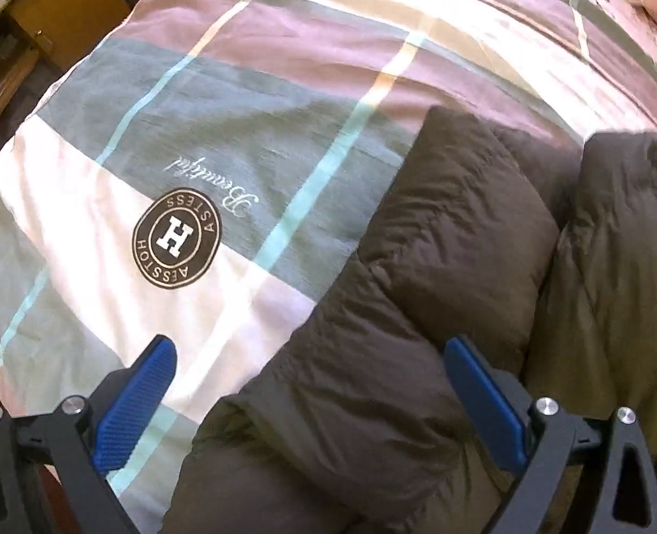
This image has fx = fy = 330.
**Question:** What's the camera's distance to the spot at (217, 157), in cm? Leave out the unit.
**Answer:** 22.1

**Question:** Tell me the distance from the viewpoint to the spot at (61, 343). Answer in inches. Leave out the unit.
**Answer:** 7.9

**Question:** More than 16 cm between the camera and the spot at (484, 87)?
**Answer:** yep

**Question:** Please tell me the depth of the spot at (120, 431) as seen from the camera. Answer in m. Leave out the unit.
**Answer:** 0.065

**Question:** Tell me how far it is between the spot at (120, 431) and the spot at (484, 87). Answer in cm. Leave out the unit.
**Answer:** 30.6

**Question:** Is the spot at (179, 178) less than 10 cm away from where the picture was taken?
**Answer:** nope

